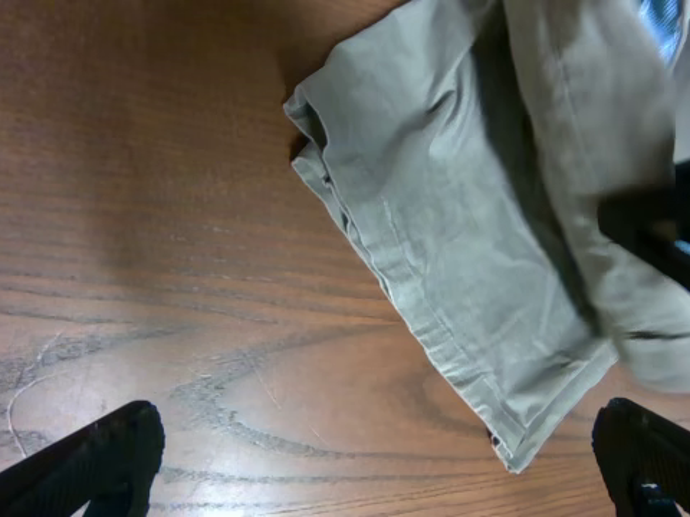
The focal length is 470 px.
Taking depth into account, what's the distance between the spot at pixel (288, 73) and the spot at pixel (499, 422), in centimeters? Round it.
~24 cm

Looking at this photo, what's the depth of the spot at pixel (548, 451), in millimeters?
~308 mm

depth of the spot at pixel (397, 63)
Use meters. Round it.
~0.24 m

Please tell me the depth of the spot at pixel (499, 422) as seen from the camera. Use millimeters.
~286 mm

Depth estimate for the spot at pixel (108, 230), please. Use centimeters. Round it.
~21 cm

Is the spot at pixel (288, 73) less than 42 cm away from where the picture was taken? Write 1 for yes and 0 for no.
1

